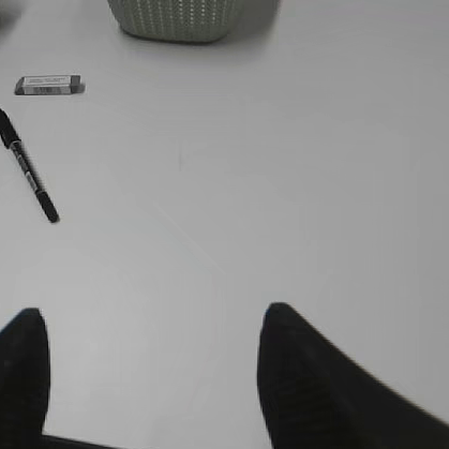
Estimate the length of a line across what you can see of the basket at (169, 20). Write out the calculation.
Real size ≈ 11.5 cm
Edge pixels: (118, 21), (236, 21)
Size in the image = 236 − 118 = 118 px
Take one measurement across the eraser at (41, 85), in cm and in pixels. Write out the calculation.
Real size ≈ 6.1 cm
Edge pixels: (16, 85), (80, 85)
Size in the image = 80 − 16 = 64 px
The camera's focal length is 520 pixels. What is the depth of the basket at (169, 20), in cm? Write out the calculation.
Distance = focal length × real size / size in the image = 520 × 11.5 / 118 = 50.7 cm
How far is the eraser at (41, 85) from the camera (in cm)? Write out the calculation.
Distance = focal length × real size / size in the image = 520 × 6.1 / 64 = 49.6 cm
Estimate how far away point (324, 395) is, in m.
0.083
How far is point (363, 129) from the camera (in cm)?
45.1
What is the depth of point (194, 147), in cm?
45.1
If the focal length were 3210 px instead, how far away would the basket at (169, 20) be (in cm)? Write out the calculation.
Distance = focal length × real size / size in the image = 3210 × 11.5 / 118 = 312.8 cm
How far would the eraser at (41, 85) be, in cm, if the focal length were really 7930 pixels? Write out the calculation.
Distance = focal length × real size / size in the image = 7930 × 6.1 / 64 = 755.8 cm
